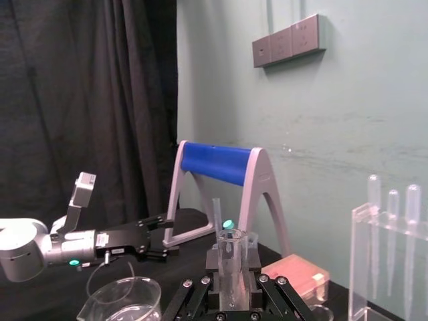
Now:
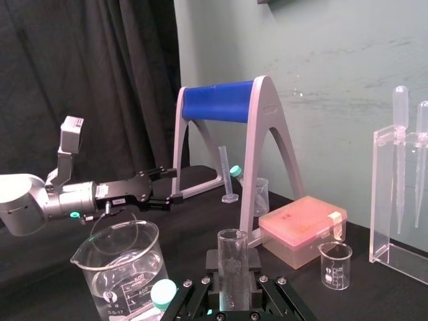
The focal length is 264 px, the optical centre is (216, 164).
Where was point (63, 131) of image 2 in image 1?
[78, 187]
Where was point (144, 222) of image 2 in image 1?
[148, 279]
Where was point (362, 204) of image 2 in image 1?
[343, 258]
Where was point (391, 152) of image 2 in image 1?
[367, 228]
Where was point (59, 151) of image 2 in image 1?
[70, 204]
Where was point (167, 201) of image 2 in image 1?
[164, 254]
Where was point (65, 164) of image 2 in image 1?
[73, 216]
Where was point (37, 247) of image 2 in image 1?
[25, 289]
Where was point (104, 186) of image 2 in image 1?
[105, 235]
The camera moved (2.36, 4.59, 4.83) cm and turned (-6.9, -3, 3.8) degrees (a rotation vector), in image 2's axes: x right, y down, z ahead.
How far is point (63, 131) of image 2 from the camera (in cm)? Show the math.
Match in image 1: (78, 187)
Lens distortion: small
Without the rotation = (78, 187) rotated by (6.9, 3, -3.8) degrees = (97, 163)
Parallax in x = 97 − 63 = 34 px
Pixels from centre = 97 − 216 = -119 px
Depth = (focal length × move right − pixels from centre × move ahead) ÷ parallax = (264 × 2.36 − (-119) × 4.83) ÷ 34 = (623.04 − (-574.77)) ÷ 34 = 1197.81 ÷ 34 = 35.2 cm
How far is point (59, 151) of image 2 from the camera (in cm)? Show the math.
Match in image 1: (70, 204)
Lens distortion: small
Without the rotation = (70, 204) rotated by (6.9, 3, -3.8) degrees = (91, 180)
Parallax in x = 91 − 59 = 32 px
Pixels from centre = 91 − 216 = -125 px
Depth = (focal length × move right − pixels from centre × move ahead) ÷ parallax = (264 × 2.36 − (-125) × 4.83) ÷ 32 = (623.04 − (-603.75)) ÷ 32 = 1226.79 ÷ 32 = 38.3 cm
